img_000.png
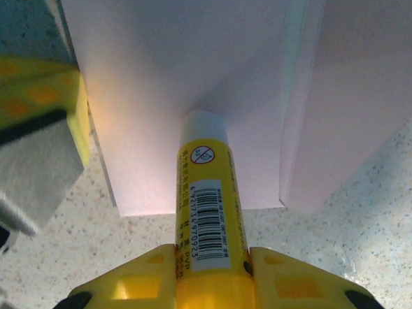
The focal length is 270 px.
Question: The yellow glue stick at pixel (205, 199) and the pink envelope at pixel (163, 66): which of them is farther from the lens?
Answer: the pink envelope

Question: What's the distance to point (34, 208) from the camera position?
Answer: ~10.3 cm

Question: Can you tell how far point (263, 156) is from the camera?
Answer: ~16.1 cm

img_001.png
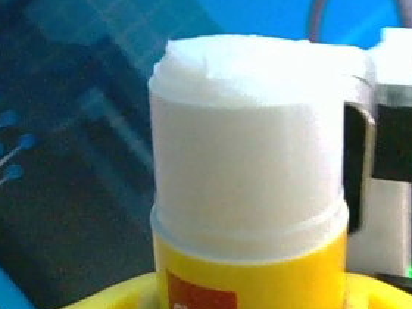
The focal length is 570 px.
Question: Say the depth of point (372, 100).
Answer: ~12.2 cm

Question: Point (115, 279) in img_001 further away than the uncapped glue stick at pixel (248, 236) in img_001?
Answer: yes

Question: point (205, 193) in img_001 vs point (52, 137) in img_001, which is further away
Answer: point (52, 137) in img_001

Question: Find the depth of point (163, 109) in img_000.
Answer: ~14.1 cm

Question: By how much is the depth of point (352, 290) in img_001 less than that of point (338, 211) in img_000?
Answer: 10.6 cm

